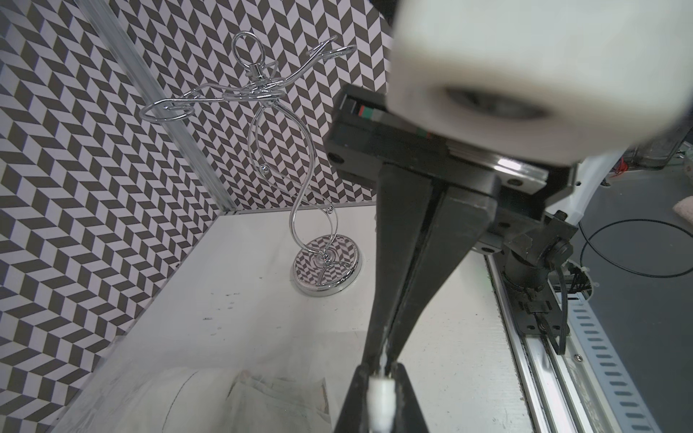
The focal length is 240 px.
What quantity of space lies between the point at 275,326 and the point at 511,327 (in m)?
0.378

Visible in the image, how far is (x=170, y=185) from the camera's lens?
58.7cm

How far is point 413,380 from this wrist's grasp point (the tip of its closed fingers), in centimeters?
28.9

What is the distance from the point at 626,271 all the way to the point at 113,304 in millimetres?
912

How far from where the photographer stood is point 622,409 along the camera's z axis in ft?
0.922

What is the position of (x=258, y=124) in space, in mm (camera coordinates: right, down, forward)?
(-252, -235, 592)

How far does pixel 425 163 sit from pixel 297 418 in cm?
34.4

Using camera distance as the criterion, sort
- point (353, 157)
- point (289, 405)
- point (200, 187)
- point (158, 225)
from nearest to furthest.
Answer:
point (353, 157)
point (289, 405)
point (158, 225)
point (200, 187)

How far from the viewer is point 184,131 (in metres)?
0.613

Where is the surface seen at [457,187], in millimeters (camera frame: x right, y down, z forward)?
(35, -14, 89)

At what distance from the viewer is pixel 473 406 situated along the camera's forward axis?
0.306 meters

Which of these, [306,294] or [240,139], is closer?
[306,294]

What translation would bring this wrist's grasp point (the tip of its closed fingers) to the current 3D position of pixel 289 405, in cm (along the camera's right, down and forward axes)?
(-9.6, 16.9, 22.2)

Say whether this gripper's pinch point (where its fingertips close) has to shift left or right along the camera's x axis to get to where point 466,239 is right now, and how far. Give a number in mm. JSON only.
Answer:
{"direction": "right", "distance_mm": 38}

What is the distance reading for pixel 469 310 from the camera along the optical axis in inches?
15.29

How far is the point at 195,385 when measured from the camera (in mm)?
356

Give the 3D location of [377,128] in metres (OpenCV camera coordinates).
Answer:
(0.006, -0.036, 0.096)

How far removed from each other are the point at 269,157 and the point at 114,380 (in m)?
0.515

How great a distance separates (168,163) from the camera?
0.582 m

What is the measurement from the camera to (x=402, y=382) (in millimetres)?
79

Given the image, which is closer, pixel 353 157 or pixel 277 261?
pixel 353 157

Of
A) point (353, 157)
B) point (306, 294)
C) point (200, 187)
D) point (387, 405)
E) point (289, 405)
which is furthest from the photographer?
point (200, 187)

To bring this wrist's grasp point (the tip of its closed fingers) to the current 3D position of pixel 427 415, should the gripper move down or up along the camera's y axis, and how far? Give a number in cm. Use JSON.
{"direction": "down", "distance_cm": 17.2}

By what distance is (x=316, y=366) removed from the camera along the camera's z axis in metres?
0.363

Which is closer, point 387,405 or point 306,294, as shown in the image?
point 387,405

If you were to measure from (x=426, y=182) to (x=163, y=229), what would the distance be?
26.86 inches

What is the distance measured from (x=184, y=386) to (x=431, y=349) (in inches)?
14.60
